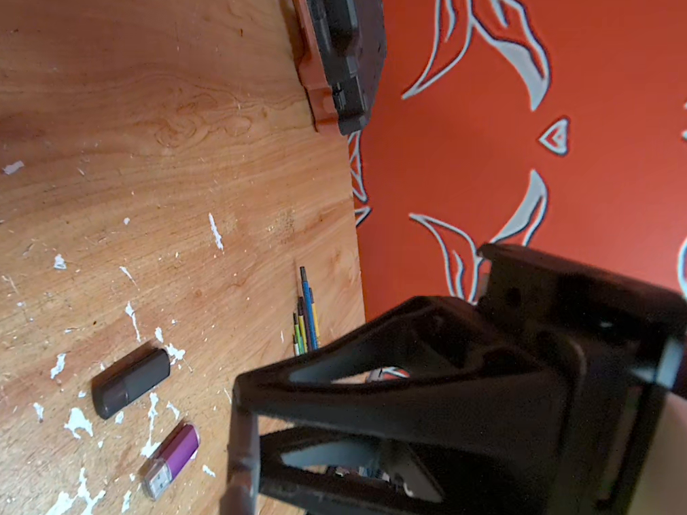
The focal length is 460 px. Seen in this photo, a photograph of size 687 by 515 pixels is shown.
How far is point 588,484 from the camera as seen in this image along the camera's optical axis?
0.466 feet

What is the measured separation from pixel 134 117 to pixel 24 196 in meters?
0.088

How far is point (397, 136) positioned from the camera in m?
0.740

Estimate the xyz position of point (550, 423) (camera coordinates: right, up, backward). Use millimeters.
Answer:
(54, -43, -137)

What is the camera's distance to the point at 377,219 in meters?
0.777

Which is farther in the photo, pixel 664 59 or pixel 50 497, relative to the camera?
pixel 664 59

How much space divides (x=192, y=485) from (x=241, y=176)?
0.716 ft

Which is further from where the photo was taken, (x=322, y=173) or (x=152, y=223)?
(x=322, y=173)

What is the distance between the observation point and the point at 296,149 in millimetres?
481

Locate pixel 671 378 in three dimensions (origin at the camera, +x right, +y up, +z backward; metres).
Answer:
(0.084, -0.031, -0.143)

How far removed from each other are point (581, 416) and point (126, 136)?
0.755 ft

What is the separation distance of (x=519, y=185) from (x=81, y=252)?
0.633 metres

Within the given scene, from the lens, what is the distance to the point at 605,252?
70.9 cm

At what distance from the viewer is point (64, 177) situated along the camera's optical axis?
0.195 meters

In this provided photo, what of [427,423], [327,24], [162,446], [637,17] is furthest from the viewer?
[637,17]

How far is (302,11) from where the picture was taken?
1.463 feet

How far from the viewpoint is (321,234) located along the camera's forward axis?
0.542 m

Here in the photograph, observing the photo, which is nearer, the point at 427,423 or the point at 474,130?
the point at 427,423

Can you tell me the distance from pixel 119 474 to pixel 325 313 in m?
0.344

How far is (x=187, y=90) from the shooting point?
29.7 centimetres

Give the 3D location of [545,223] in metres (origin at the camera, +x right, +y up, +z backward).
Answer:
(0.267, 0.041, -0.719)

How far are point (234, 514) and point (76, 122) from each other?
0.188 meters

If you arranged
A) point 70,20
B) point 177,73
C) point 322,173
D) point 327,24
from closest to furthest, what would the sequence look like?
1. point 70,20
2. point 177,73
3. point 327,24
4. point 322,173
